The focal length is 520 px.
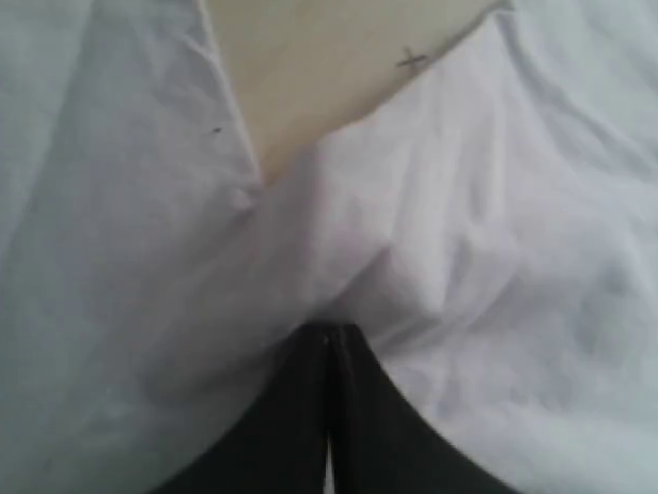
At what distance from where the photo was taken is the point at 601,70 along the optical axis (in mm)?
167

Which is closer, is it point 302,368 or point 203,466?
point 203,466

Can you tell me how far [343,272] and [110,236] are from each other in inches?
2.09

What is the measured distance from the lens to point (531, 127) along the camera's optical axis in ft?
0.510

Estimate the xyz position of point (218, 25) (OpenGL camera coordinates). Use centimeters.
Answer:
(-2.8, 5.7, -13.3)

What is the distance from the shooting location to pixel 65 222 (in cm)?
11.6

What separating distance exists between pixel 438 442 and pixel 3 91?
11.4cm

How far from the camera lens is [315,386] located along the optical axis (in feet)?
0.292

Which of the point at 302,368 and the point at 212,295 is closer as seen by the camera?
the point at 302,368

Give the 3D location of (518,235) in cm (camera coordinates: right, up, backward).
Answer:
(5.2, 0.3, -14.4)

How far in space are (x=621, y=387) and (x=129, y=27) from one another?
0.528ft

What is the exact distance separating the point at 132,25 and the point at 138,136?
1.10 inches

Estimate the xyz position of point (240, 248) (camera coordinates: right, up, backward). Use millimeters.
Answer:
(-21, 0, -125)

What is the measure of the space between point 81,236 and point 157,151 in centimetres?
2.6

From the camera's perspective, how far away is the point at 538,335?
146 millimetres

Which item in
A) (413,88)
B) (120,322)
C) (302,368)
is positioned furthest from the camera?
(413,88)

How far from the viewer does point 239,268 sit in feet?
0.404

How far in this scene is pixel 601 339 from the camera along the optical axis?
0.491 feet

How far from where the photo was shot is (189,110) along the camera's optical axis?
12.8cm

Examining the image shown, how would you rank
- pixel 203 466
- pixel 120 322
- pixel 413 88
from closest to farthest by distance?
1. pixel 203 466
2. pixel 120 322
3. pixel 413 88

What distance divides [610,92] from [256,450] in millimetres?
156

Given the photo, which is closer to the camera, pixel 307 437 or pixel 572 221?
pixel 307 437

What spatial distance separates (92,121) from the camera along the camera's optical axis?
121 mm
